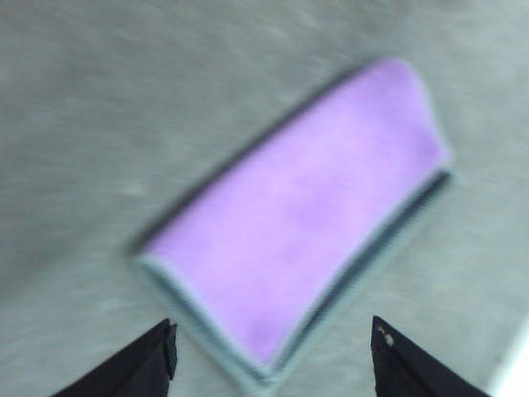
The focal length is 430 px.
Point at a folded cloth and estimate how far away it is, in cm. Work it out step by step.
Position in the image: (297, 230)
Edges: (246, 148), (365, 267)
Apparent size = √((365 - 246)² + (267 - 148)²) = 168 px
Actual size ≈ 12.4 cm
Depth = focal length × actual size / apparent size = 430 × 12.4 / 168 = 31.7 cm
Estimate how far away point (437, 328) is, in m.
0.363
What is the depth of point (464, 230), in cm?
39.1
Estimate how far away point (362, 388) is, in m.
0.321
